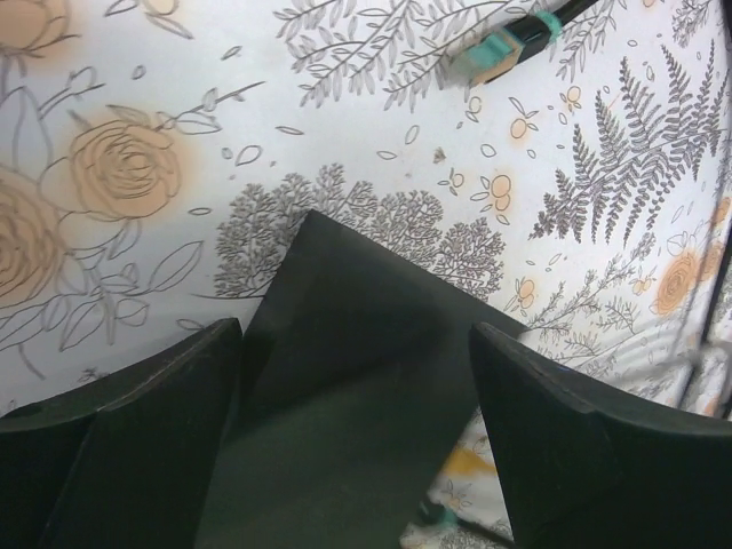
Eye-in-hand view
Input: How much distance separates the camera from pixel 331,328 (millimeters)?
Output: Approximately 147 millimeters.
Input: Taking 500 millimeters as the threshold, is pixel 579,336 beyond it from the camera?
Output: no
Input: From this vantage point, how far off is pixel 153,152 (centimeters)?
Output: Estimated at 12.2 centimeters.
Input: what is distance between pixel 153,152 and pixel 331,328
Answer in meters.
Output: Roughly 0.074 meters.
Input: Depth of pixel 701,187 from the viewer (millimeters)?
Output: Roughly 273 millimeters.
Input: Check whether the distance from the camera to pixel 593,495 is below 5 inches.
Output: yes
